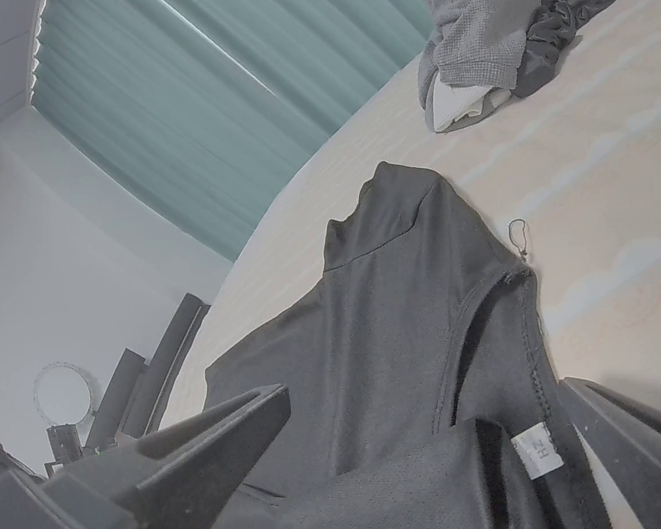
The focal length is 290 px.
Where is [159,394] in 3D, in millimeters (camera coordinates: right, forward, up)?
(-1264, 2010, -916)

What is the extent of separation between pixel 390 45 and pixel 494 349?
1572 mm

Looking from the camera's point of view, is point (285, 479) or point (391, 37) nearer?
point (285, 479)

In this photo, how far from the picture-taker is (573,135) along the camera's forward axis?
14.2cm

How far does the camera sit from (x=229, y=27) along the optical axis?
4.379 feet

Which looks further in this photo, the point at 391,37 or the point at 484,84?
the point at 391,37

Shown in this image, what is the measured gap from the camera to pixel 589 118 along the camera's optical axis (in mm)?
135

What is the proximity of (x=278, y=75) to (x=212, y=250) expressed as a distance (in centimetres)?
174.0

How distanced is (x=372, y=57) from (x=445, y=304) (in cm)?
154.6

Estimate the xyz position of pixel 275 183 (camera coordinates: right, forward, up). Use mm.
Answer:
(-400, 2081, 558)

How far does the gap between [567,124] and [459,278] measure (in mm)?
143

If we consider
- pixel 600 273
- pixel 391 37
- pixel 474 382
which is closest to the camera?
pixel 600 273

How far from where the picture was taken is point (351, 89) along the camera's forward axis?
1.445 meters

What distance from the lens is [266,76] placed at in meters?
1.502

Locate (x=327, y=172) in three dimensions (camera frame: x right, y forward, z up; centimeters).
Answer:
(-1.3, 77.4, 24.3)

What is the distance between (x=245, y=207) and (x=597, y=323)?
2.407 metres

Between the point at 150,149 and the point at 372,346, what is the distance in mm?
2494

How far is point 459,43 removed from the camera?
21.8cm

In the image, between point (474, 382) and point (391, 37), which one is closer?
point (474, 382)

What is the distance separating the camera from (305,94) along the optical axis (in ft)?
5.021

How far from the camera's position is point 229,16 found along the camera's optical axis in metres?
1.289

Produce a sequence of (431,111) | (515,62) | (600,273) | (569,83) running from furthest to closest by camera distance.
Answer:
(431,111) > (515,62) > (569,83) > (600,273)

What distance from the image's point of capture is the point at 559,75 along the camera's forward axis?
0.598 ft
